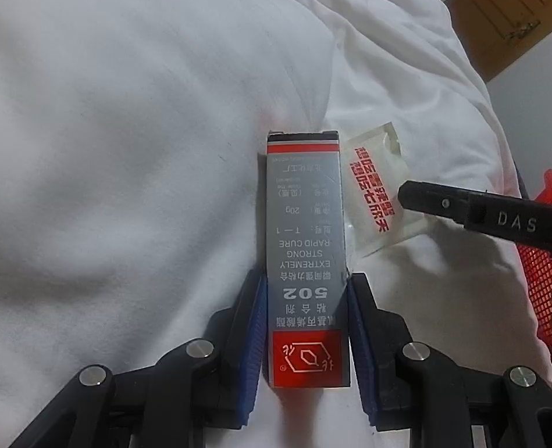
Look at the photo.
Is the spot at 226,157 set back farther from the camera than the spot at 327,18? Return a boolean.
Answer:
false
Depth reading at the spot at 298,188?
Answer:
12.4 cm
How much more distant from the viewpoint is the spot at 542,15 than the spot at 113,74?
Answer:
127.4 cm
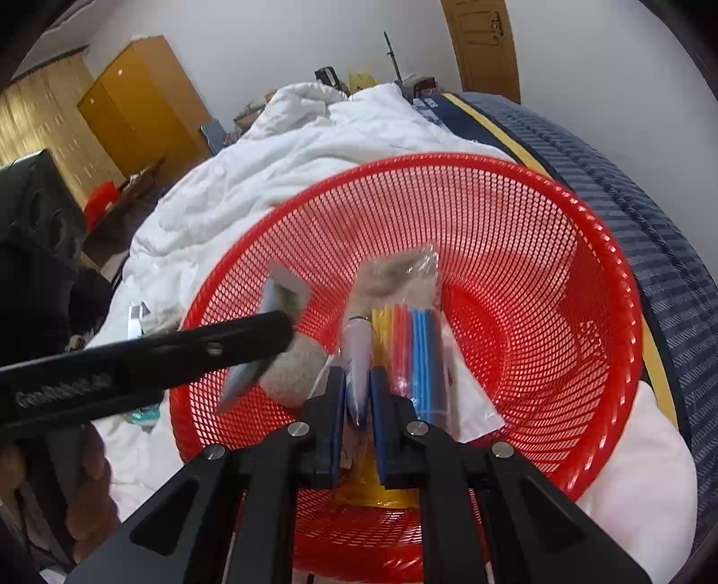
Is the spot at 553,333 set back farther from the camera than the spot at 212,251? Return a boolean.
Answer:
false
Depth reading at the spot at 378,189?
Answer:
27.5 cm
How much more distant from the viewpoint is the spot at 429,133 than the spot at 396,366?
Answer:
38.6 cm
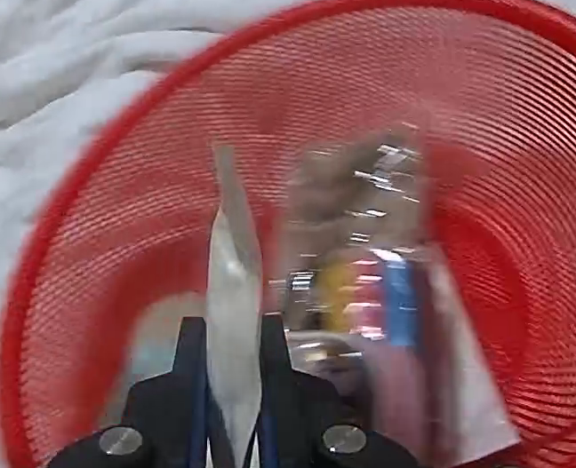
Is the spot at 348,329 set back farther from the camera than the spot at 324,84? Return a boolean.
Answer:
false
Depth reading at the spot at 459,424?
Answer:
21.9 cm
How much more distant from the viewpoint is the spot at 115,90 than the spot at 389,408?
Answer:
23.5 cm
